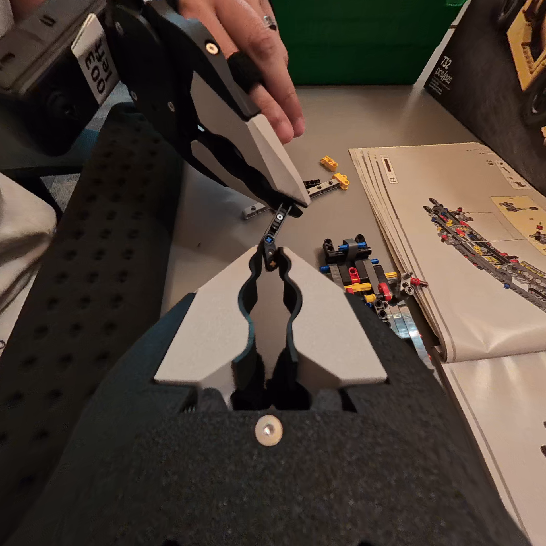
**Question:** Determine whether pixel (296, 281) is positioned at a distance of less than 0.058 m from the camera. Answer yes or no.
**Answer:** no

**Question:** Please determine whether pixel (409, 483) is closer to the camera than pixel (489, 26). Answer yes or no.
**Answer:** yes

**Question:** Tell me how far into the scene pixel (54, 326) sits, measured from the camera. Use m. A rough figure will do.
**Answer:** 0.17

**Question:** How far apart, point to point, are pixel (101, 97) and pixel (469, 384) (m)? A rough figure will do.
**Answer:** 0.34

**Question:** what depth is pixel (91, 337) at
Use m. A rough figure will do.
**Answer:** 0.16

